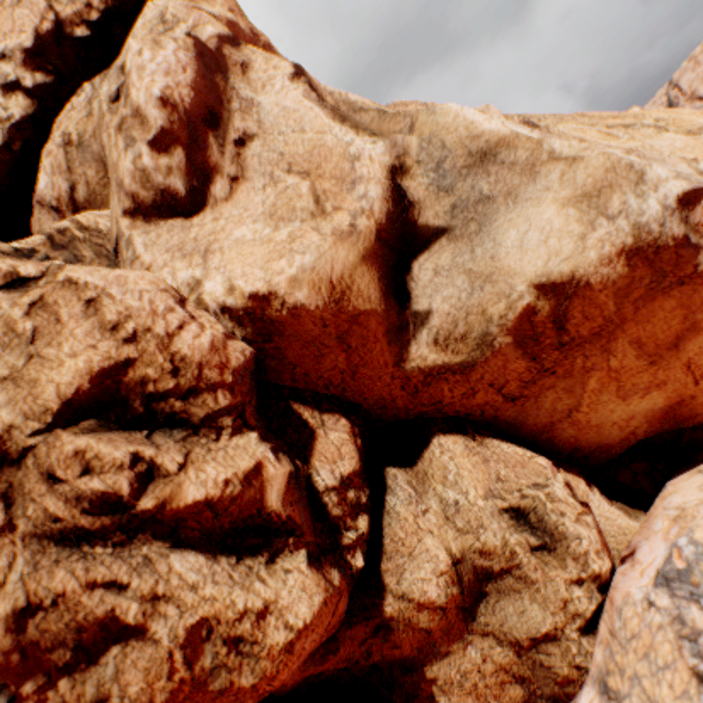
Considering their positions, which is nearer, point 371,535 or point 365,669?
point 371,535

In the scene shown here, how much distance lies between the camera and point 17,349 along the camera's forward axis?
6.95 m

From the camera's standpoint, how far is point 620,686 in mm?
6563

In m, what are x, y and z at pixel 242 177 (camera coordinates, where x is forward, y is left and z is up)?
(8.18, 1.54, 2.52)

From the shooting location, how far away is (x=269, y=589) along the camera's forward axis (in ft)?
22.9

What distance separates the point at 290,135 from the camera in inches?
330

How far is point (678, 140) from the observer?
793 centimetres

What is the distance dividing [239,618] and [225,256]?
15.4 ft

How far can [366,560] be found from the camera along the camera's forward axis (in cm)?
859

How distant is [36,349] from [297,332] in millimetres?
3099

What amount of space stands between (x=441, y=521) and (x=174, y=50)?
26.1 feet

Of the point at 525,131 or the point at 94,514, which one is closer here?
the point at 94,514

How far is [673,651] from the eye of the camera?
6.05 meters

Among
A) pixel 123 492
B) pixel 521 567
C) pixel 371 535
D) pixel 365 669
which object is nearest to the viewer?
pixel 123 492

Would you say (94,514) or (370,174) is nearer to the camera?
(94,514)

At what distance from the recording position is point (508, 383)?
815cm

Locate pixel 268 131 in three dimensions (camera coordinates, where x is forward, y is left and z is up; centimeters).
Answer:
(857, 122, 334)

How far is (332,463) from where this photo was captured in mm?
8121

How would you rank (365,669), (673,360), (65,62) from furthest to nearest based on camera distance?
(65,62) → (365,669) → (673,360)

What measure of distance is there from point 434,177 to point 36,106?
8.60 metres

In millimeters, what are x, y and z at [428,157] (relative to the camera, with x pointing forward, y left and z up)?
(7981, -1157, 2833)

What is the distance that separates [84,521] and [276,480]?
7.41 ft

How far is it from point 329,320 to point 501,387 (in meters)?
2.86
